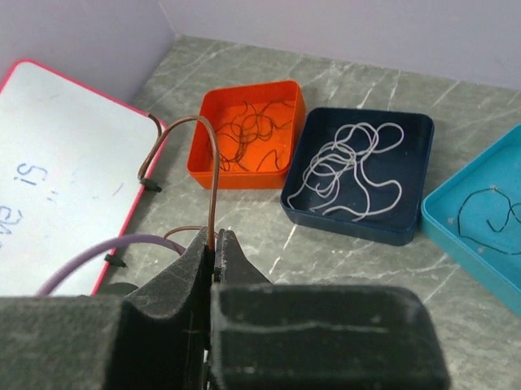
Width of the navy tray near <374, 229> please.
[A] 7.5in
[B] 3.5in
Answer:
A
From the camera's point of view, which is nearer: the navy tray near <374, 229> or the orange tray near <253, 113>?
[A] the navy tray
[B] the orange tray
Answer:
A
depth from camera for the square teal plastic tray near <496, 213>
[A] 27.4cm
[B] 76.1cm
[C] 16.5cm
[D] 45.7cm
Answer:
D
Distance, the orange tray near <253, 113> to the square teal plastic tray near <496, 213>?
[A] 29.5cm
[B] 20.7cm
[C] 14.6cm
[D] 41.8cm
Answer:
D
